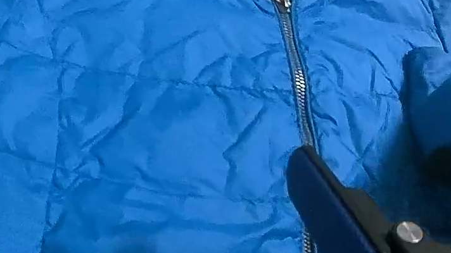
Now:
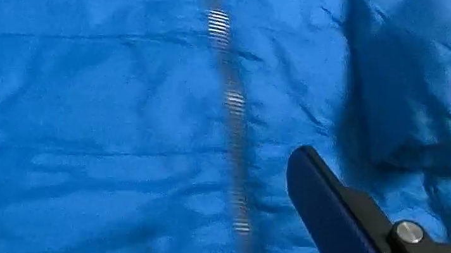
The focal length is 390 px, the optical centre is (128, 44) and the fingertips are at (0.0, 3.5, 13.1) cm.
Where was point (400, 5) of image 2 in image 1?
[449, 77]
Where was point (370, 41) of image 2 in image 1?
[423, 109]
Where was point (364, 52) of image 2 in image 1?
[418, 120]
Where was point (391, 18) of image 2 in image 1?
[441, 87]
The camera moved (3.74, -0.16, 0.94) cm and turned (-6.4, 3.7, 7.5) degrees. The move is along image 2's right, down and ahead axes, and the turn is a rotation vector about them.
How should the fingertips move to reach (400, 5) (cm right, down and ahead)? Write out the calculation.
In image 1: (449, 77)
Lens distortion: too large to triangulate
Estimated depth ≈ 20.1 cm
Right of the camera ≈ 17.2 cm
Down from the camera ≈ -2.5 cm
Offset = (right, down, depth) - fingertips = (17.2, -2.5, 20.1) - (0.0, 3.5, 13.1) = (17.2, -6.0, 7.0) cm
Would the fingertips close on that exact spot? no
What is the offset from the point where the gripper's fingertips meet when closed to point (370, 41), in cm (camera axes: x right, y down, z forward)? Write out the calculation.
In image 1: (423, 109)
Lens distortion: too large to triangulate
Estimated depth ≈ 19.8 cm
Right of the camera ≈ 14.3 cm
Down from the camera ≈ -0.2 cm
Offset = (right, down, depth) - fingertips = (14.3, -0.2, 19.8) - (0.0, 3.5, 13.1) = (14.3, -3.7, 6.7) cm
Would the fingertips close on that exact spot? no
